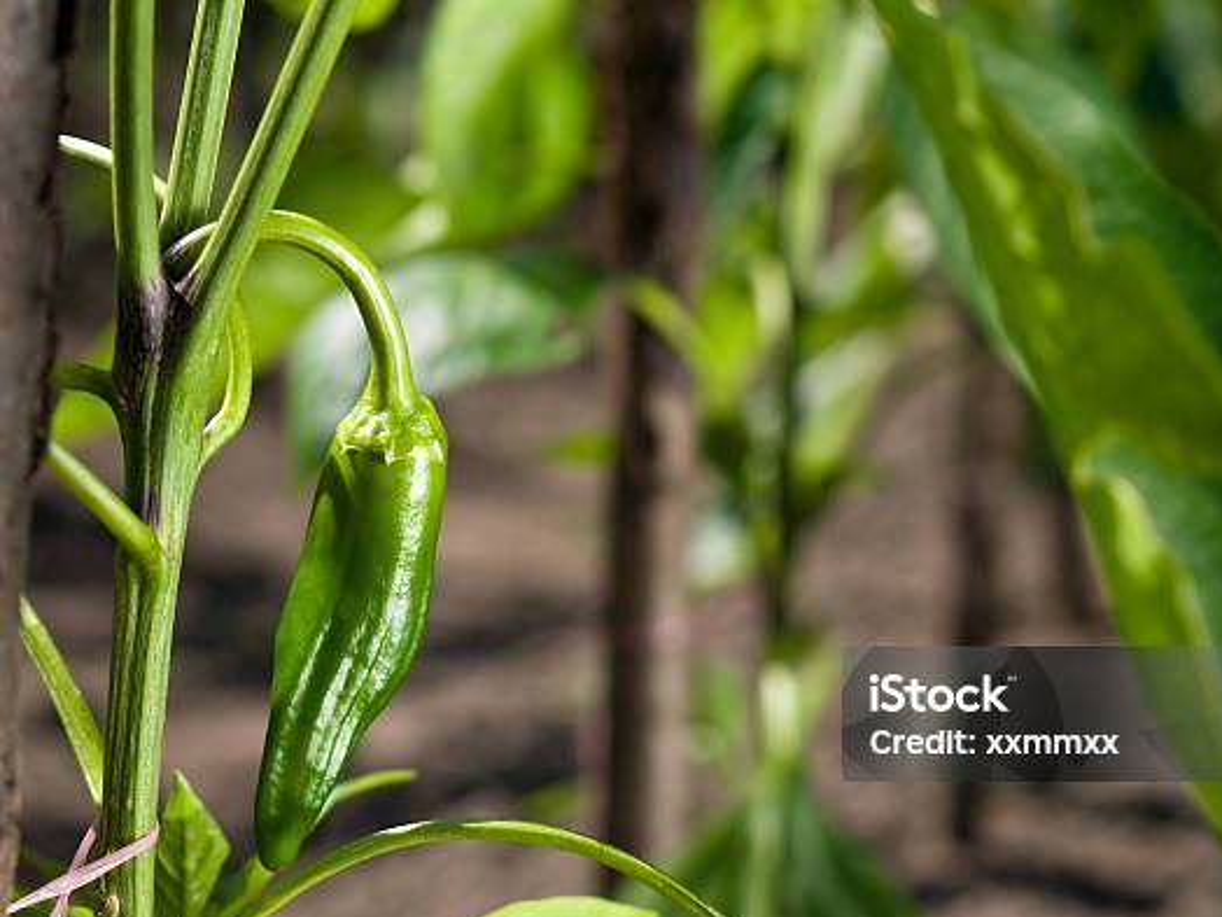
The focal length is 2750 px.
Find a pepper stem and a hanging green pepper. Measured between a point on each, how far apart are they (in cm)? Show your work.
Pepper stem: pixel (362, 290), depth ≈ 38.4 cm
Hanging green pepper: pixel (353, 568), depth ≈ 40.1 cm
Difference across the image ≈ 3.9 cm
Depth difference = 40.1 - 38.4 = 1.7 cm
Total distance = √(difference across the image² + depth difference²) = √(3.9² + 1.7²) = 4.3 cm
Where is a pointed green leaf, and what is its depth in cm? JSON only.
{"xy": [187, 864], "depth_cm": 43.3}
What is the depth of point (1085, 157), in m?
0.536
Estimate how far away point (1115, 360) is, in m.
0.482
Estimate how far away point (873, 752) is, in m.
0.561
